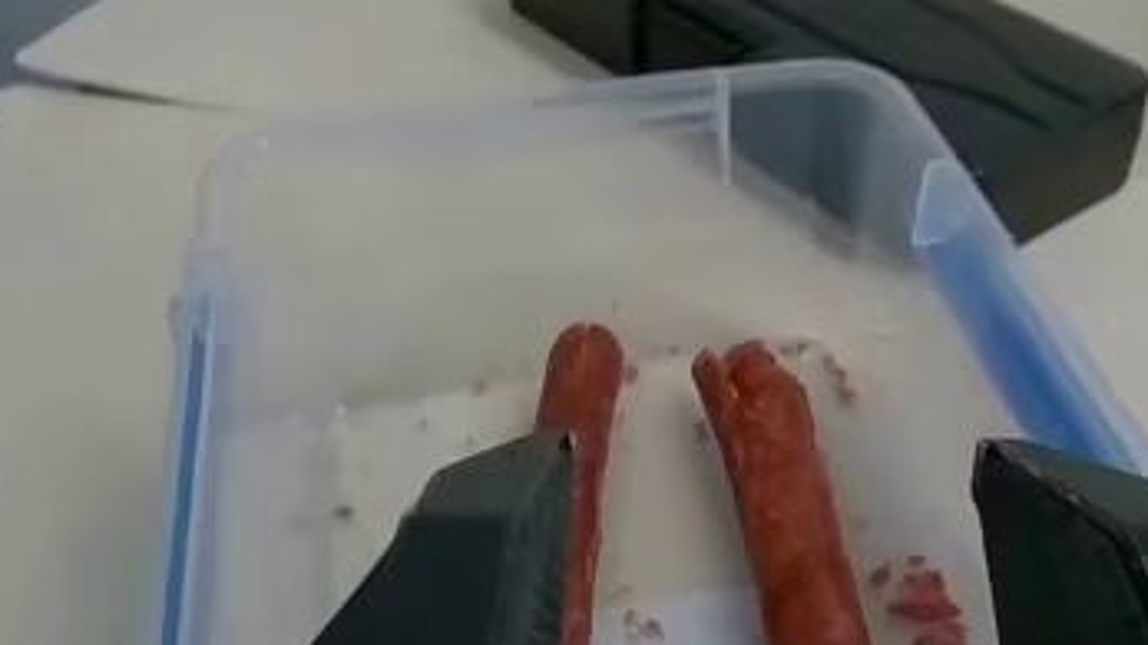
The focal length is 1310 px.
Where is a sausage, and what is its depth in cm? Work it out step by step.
Position in the image: (762, 421)
Edge pixels: (745, 542), (837, 517)
Apparent size = sqrt((837 - 745)^2 + (542 - 517)^2) = 95 px
Real size ≈ 1.8 cm
Distance = focal length * real size / apparent size = 1310 * 1.8 / 95 = 24.8 cm
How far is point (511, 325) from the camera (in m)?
0.30
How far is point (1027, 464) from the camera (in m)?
0.09
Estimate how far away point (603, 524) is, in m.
0.26
